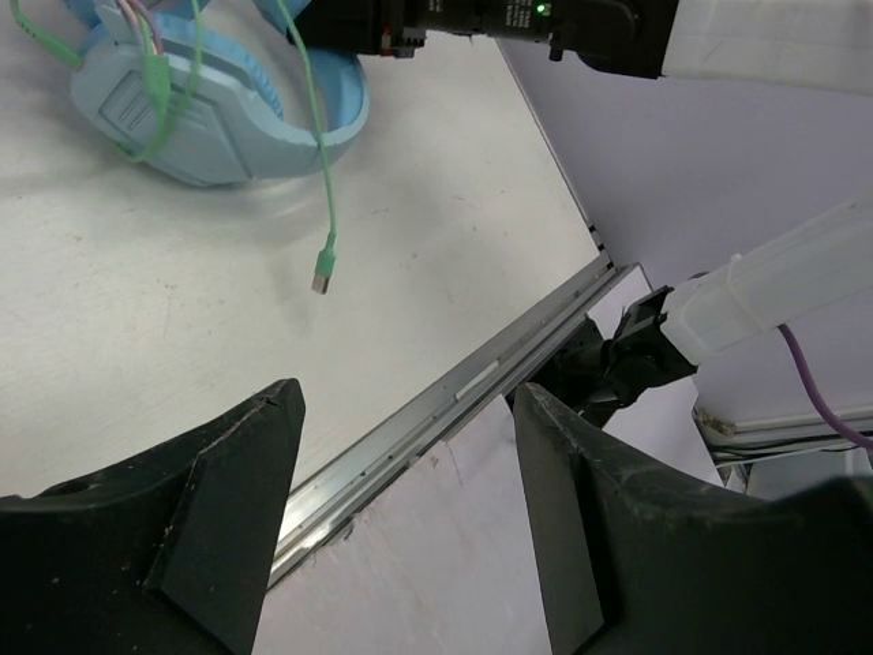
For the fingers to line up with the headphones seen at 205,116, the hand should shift 12.5 cm to the left.
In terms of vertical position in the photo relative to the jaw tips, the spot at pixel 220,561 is further down.
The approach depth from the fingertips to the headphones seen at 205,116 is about 21.0 cm.
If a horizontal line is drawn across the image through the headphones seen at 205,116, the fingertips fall below it.
